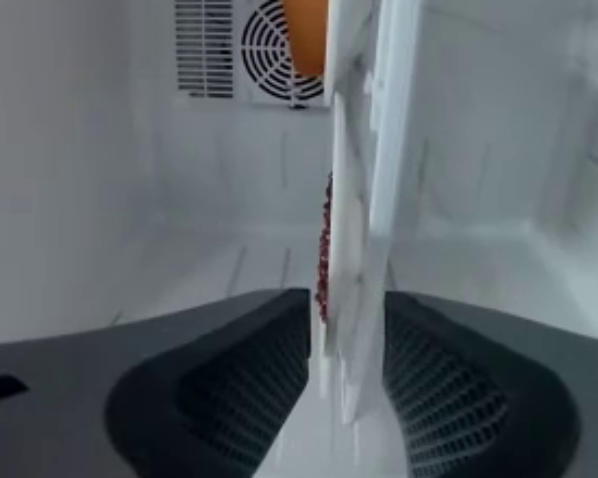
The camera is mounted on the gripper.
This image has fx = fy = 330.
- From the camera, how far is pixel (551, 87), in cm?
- 21.1 cm
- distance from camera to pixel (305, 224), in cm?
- 31.4 cm
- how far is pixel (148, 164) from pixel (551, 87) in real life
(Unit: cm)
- 36.0 cm
